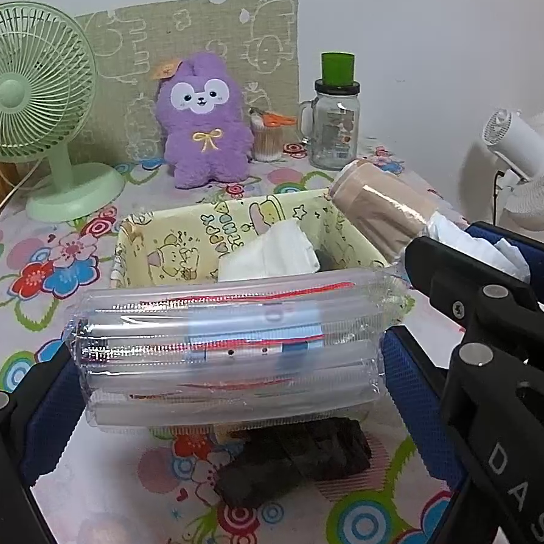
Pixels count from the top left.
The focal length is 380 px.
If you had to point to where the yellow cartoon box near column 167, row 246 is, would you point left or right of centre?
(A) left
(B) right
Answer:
A
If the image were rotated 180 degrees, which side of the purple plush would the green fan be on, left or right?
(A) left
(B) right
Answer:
B
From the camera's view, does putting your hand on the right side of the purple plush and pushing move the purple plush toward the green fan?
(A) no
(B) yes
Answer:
B
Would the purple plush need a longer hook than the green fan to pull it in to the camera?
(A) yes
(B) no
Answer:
A
